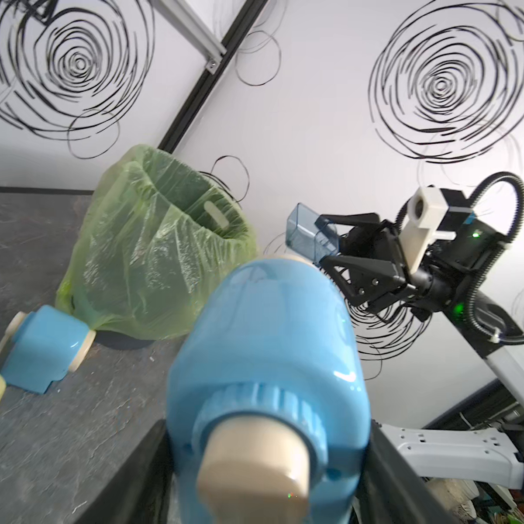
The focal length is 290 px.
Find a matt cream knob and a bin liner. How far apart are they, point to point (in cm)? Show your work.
Matt cream knob: pixel (253, 458), depth: about 6.0 cm
Bin liner: pixel (153, 254), depth: about 32.6 cm
Difference in the image plane: about 12.7 cm
Depth difference = 32.6 - 6.0 = 26.6 cm
Total distance = sqrt(difference in the image plane^2 + depth difference^2) = sqrt(12.7^2 + 26.6^2) = 29.5 cm
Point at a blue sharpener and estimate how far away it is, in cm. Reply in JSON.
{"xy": [266, 363], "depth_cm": 6.9}
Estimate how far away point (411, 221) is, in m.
0.329
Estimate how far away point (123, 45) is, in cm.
54.6
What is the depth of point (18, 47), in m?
0.429
